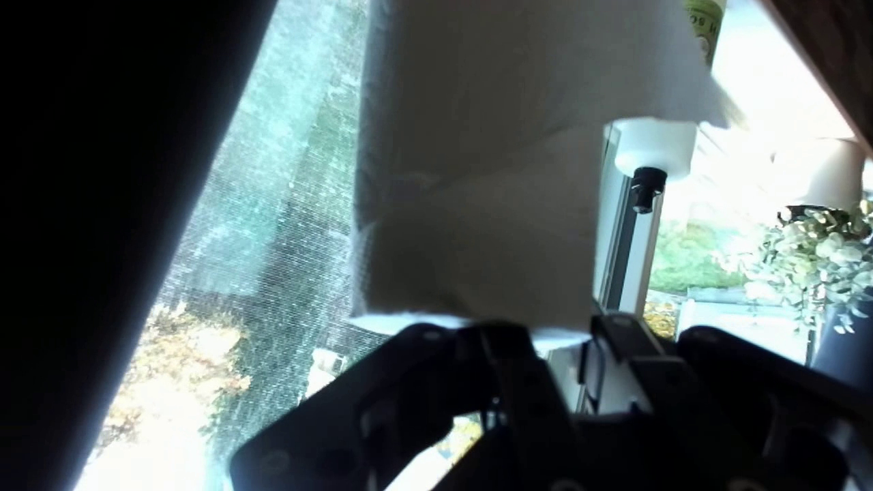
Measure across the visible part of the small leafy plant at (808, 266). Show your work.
True size ~ 15.3 cm
Edges: (808, 207), (808, 327)
Apparent size = 327 - 207 = 120 px
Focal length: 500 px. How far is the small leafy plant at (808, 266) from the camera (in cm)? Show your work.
Depth = focal length * true size / apparent size = 500 * 15.3 / 120 = 63.8 cm
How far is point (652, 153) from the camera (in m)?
0.424
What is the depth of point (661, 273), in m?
0.767
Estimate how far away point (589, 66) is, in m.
0.122
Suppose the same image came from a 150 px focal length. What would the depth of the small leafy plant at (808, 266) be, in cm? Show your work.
Depth = focal length * true size / apparent size = 150 * 15.3 / 120 = 19.1 cm
